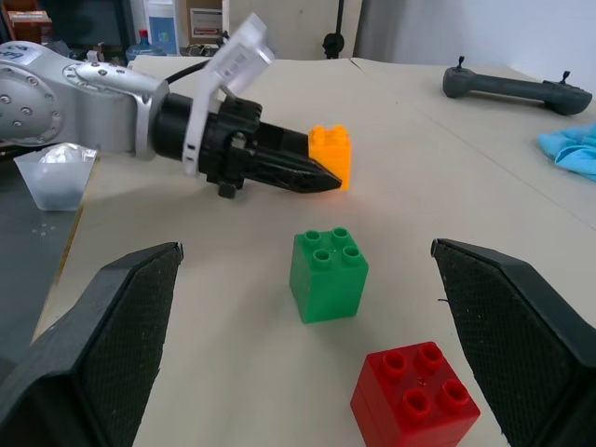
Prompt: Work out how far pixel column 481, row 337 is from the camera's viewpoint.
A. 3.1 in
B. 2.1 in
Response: A

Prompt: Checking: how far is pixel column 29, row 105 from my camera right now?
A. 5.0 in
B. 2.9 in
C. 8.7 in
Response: C

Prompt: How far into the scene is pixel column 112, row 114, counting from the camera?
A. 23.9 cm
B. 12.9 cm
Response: A

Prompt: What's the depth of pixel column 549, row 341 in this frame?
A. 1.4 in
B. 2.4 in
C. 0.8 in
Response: B

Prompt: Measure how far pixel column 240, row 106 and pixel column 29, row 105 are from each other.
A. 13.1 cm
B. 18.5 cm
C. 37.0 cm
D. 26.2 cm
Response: A

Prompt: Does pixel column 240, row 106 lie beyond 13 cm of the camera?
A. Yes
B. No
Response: A

